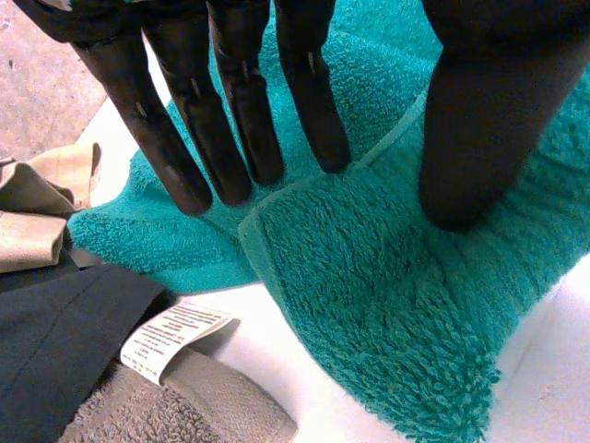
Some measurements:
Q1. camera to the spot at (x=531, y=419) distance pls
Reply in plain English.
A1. Roughly 107 mm from the viewpoint.

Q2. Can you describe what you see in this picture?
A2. A black robotic hand is reaching over a teal towel on a white surface, with dark, beige and grey-brown fabrics off to the left.

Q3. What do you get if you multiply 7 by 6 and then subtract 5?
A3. 37

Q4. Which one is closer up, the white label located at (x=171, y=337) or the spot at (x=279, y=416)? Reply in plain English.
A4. the spot at (x=279, y=416)

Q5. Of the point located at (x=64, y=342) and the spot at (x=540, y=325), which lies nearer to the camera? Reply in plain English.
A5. The spot at (x=540, y=325) is nearer.

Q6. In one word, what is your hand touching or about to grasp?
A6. Towel

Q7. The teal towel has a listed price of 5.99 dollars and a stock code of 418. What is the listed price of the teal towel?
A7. 5.99 dollars

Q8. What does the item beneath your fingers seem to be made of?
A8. It seems to be made of looped terry fabric.

